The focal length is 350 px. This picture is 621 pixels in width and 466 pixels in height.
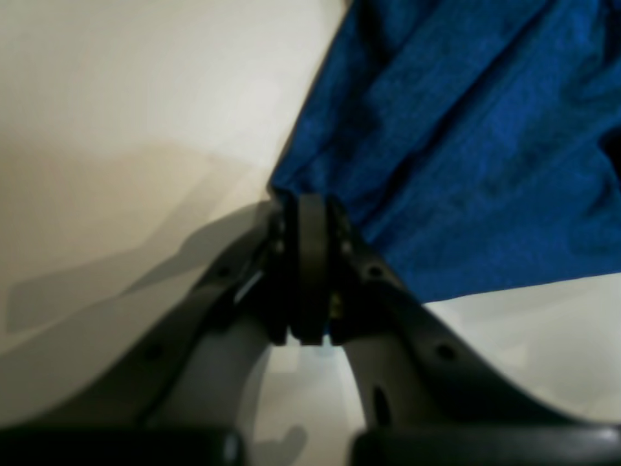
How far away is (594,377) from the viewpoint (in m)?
0.224

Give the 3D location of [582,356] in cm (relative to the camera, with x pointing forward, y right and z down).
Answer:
(21.7, 16.8, 7.6)

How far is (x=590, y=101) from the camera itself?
0.197 meters

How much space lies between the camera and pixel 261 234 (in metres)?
0.099

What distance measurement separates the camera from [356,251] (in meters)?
0.091

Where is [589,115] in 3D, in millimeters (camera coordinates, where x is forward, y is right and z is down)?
(195, 154, -65)

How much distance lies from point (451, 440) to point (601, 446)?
0.019 metres

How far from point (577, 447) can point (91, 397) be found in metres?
0.066

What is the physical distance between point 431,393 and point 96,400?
5.2 cm

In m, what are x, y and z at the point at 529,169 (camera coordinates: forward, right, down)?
(0.182, 0.112, -0.032)

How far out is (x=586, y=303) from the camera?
8.53 inches

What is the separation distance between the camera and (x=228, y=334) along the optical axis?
75 mm

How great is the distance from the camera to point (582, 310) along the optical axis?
21.6cm

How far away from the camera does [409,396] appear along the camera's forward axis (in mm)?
63

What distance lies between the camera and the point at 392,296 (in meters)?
0.076

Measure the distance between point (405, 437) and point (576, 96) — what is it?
0.752ft
